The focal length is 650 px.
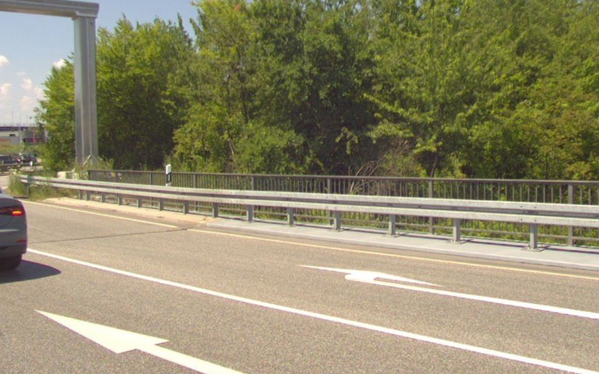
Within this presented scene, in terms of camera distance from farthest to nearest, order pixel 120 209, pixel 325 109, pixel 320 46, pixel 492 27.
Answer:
pixel 492 27 > pixel 325 109 > pixel 320 46 > pixel 120 209

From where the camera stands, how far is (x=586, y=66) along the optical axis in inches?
962

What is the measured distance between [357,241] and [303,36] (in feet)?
39.8

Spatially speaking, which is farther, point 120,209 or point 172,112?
point 172,112

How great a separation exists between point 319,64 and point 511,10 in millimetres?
9876

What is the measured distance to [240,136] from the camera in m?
26.1

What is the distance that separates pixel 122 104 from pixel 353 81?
13.5 m

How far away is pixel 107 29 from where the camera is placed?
31670 mm

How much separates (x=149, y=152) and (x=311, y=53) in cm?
1264

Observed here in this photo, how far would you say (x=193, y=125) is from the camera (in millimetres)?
28699

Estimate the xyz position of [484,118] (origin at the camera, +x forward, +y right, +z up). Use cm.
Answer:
(2352, 669, 242)

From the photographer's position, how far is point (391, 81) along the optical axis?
23.1 meters

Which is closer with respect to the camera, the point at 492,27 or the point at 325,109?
the point at 325,109

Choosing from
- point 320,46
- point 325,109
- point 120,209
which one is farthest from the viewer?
point 325,109

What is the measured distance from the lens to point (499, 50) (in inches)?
827

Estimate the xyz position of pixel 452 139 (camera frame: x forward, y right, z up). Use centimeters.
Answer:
(2473, 583, 175)

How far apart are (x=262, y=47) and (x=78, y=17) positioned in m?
10.1

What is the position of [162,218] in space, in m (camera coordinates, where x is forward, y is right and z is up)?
(16.18, -3.39, -0.73)

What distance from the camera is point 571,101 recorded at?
2208 centimetres

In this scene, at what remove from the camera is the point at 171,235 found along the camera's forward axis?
42.1 ft

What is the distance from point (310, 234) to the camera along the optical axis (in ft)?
40.6

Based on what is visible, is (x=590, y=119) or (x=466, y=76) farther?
(x=590, y=119)

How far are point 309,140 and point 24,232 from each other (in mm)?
16215
